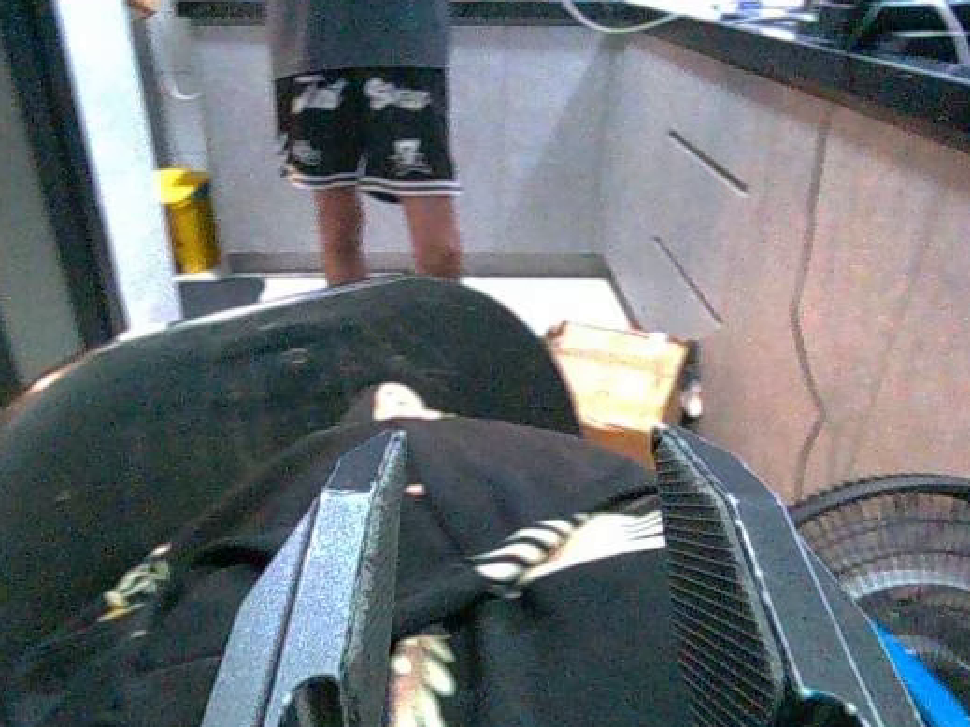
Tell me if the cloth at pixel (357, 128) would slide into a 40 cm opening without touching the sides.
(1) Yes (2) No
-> 1
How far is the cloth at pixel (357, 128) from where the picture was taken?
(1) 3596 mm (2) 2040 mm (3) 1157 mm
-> 3
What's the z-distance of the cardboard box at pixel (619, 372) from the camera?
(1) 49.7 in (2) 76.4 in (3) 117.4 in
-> 1
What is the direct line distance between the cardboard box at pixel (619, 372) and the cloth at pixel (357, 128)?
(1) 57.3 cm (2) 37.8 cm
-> 1
